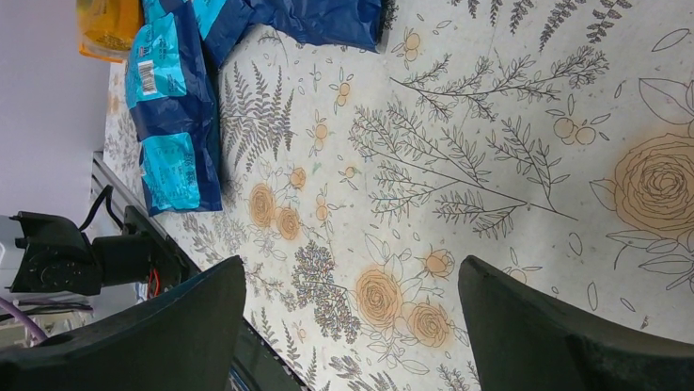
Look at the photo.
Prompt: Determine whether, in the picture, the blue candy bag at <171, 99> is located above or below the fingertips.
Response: above

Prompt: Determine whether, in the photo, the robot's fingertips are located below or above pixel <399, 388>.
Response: above

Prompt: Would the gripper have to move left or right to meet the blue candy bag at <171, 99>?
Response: left

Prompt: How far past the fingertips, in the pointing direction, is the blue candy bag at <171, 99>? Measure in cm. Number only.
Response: 25.0

